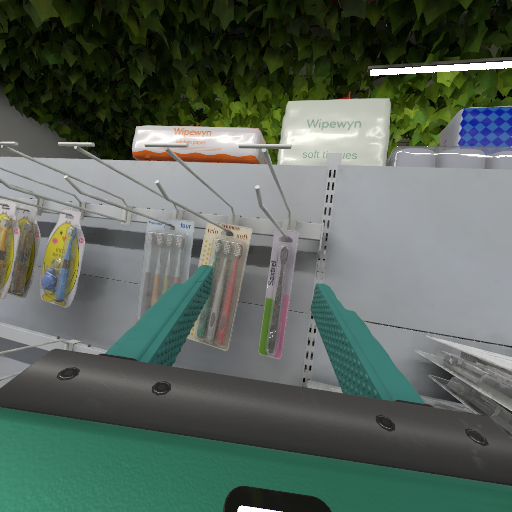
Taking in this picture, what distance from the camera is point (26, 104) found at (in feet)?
5.96

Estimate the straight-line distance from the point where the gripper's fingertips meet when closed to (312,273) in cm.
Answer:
33.4

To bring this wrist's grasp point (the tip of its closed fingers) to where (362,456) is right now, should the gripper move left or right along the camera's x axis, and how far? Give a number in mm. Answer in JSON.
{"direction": "right", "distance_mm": 18}

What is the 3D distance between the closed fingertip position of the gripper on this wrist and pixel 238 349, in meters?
0.38

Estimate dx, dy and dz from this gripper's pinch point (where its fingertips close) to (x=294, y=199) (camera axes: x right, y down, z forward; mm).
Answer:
(77, -147, 339)

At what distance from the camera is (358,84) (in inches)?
56.81

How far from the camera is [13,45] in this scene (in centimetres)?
146.6

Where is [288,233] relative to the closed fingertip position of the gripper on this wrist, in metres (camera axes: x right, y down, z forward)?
(0.052, -0.066, 0.243)

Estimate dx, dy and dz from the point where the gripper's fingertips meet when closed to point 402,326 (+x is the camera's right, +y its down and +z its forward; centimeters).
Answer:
(26.7, 10.5, 26.6)

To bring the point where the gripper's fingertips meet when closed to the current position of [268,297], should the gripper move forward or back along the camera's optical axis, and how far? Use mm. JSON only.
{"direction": "forward", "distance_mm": 248}

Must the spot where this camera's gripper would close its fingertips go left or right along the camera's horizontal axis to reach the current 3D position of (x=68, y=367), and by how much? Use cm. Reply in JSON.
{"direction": "left", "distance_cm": 5.5}

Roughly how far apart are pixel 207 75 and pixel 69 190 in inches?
47.31

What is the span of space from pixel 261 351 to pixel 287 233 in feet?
0.71

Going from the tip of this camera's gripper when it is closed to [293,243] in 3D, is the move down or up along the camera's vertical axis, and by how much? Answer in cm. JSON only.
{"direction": "up", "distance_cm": 4.8}

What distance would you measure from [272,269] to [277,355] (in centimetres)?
15.1

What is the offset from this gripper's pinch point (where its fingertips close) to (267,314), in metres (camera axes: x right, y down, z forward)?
(0.015, 0.078, 0.247)

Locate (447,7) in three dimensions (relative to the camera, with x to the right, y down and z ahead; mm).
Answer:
(701, -909, 932)

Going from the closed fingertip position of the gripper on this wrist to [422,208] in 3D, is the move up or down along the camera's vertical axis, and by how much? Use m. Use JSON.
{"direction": "up", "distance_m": 0.116}

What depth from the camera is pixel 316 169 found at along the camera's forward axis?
1.770 ft

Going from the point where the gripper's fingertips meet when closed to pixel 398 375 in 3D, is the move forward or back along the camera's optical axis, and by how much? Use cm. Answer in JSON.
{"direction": "back", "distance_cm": 10.3}
